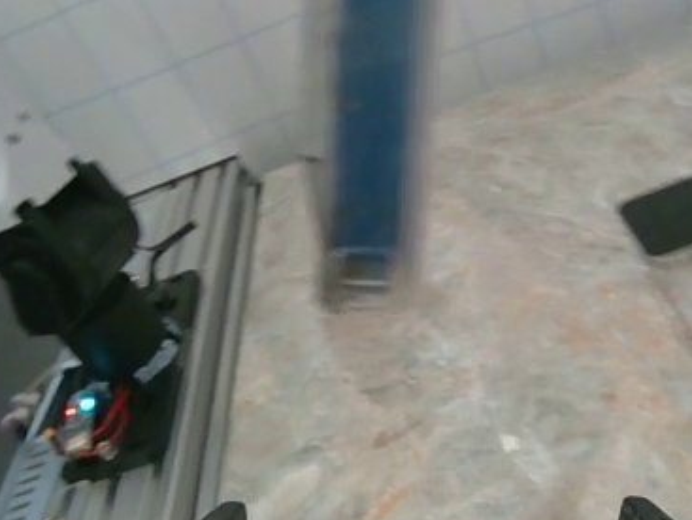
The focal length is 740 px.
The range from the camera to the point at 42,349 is 0.634 metres.
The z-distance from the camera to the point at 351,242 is 0.077 metres.
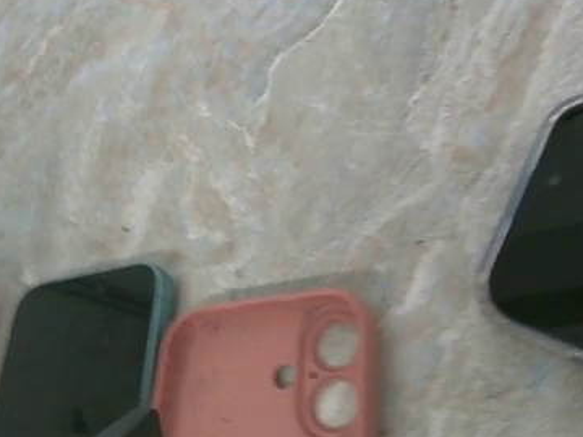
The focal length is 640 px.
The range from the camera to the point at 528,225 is 0.170 metres.
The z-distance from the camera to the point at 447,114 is 0.213 metres.
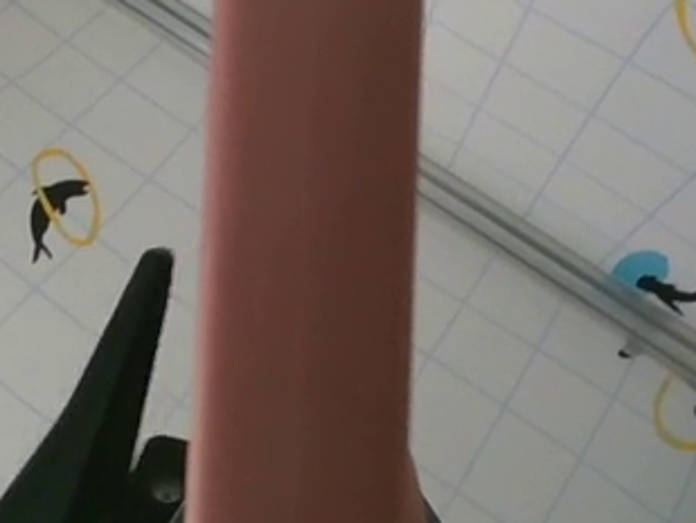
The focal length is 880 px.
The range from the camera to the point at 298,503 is 0.040 metres.
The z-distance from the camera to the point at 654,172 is 0.750 metres.
